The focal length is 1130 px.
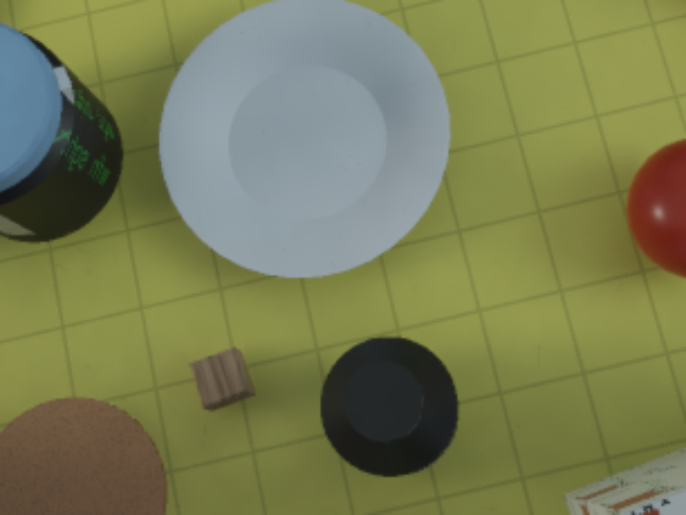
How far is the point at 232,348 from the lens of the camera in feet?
1.761

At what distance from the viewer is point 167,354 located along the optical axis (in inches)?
22.09

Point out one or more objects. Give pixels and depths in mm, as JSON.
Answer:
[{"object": "coaster", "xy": [70, 498], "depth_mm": 549}]

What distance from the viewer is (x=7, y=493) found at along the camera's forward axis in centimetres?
55.3

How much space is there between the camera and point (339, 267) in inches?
21.33

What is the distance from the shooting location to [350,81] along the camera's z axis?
1.878ft
